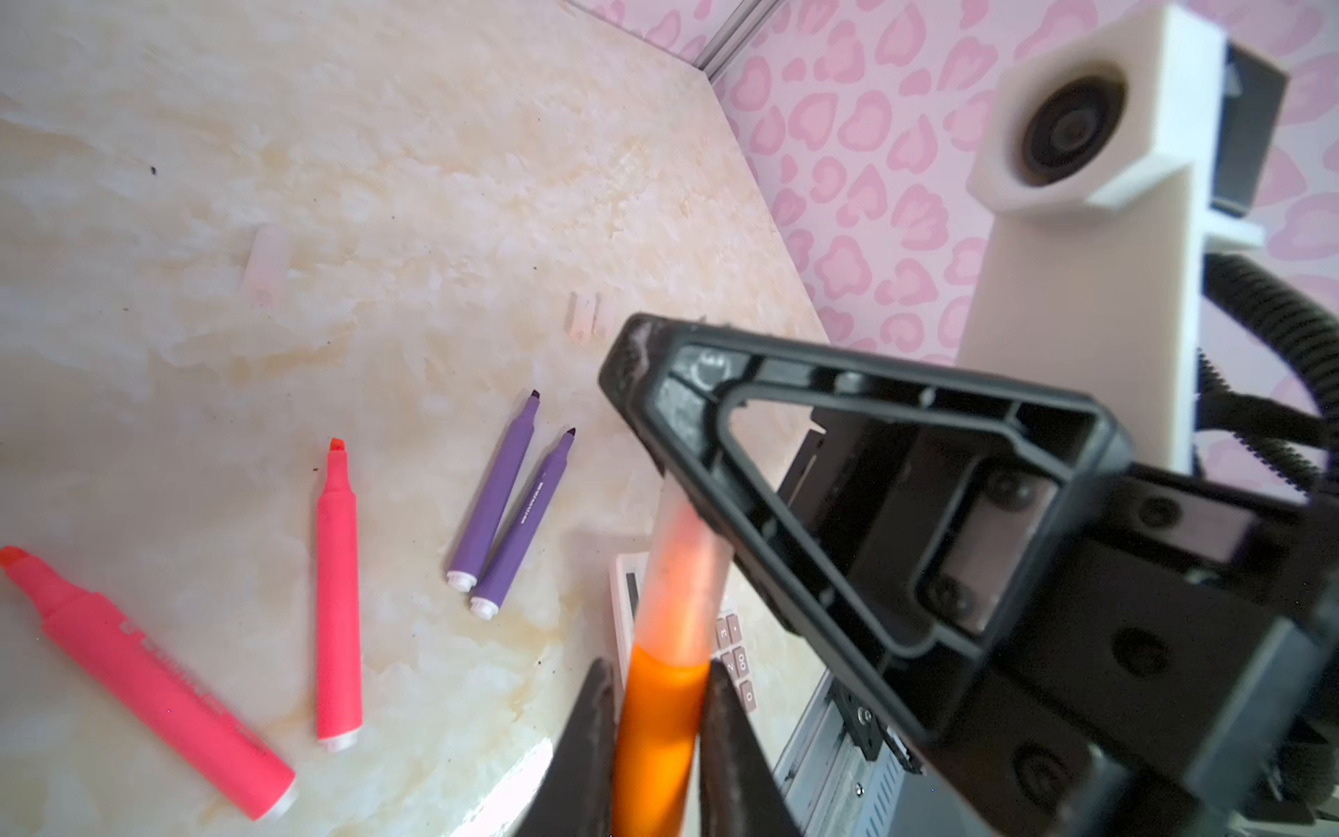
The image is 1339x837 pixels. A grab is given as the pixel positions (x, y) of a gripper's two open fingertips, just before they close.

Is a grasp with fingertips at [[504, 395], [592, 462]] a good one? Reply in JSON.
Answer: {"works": false, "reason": "off_balance"}

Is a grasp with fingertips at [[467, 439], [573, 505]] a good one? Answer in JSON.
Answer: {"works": true}

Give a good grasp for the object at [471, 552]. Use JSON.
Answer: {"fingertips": [[468, 463], [552, 524]]}

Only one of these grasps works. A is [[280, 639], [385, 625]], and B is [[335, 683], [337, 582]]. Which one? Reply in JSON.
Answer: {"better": "A", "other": "too_narrow"}

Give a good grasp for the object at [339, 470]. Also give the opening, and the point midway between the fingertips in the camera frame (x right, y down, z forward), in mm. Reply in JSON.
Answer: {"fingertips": [[282, 590], [381, 575]], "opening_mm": 37, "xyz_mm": [-142, 69, 210]}

